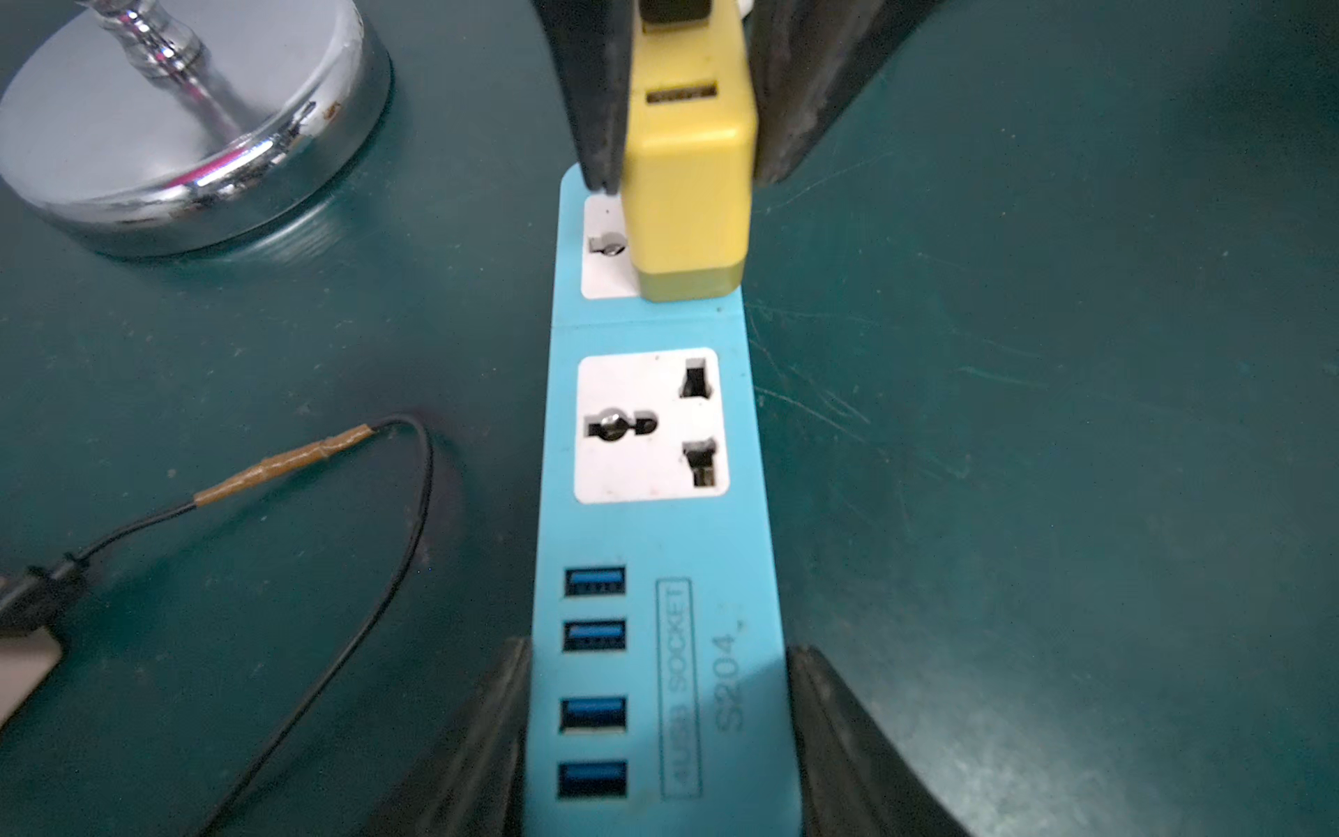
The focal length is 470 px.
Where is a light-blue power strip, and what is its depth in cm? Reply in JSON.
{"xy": [657, 736], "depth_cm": 7.4}
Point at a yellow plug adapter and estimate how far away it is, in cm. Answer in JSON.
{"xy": [685, 187], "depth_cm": 8.2}
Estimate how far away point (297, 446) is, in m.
0.14
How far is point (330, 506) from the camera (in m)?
0.13
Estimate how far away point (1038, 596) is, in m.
0.11
